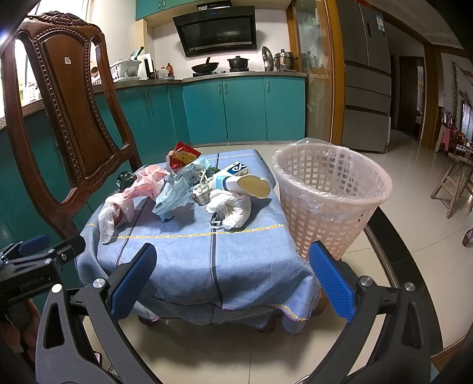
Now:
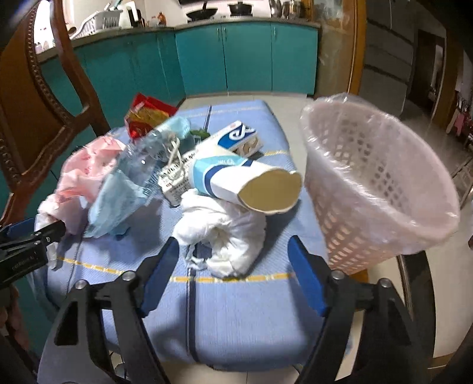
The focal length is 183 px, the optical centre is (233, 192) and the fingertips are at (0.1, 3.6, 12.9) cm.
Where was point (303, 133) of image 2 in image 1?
[273, 165]
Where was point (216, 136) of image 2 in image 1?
[224, 169]
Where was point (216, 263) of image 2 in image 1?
[227, 221]
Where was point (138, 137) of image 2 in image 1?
[178, 168]
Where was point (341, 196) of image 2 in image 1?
[293, 194]
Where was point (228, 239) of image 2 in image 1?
[232, 209]
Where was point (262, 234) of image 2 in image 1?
[249, 208]
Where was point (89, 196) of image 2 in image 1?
[152, 193]
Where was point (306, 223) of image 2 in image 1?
[274, 208]
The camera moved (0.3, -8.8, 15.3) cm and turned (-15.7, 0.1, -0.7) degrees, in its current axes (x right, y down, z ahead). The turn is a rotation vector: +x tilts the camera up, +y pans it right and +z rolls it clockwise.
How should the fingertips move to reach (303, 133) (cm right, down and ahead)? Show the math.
In image 1: (273, 165)
Lens distortion: too large to triangulate
Depth by eye ≈ 18.5 cm
Right of the camera ≈ 7.8 cm
Down from the camera ≈ -6.6 cm
From the fingertips = (right, down, depth) - fingertips = (7.8, -6.6, 18.5) - (0.1, 3.6, 12.9) = (7.7, -10.2, 5.6) cm
Is that point where the fingertips would close? no
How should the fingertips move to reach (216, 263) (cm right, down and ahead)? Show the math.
In image 1: (227, 221)
Lens distortion: small
Corrected for the turn = (227, 221) rotated by (15.7, -0.1, 0.7) degrees = (227, 170)
Shift in y = 170 - 263 = -93 px
Pixels from centre = 170 - 192 = -22 px
Depth = (focal length × move down - pixels from centre × move ahead) / shift = (183 × (-8.8) - (-22) × 15.3) / (-93) = (-1610.4 - (-336.6)) / (-93) = -1273.8 / (-93) = 13.7 cm
Right of the camera ≈ -1.4 cm
Down from the camera ≈ 5.7 cm
From the fingertips = (right, down, depth) - fingertips = (-1.4, 5.7, 13.7) - (0.1, 3.6, 12.9) = (-1.5, 2.1, 0.8) cm
Is that point where the fingertips would close? no
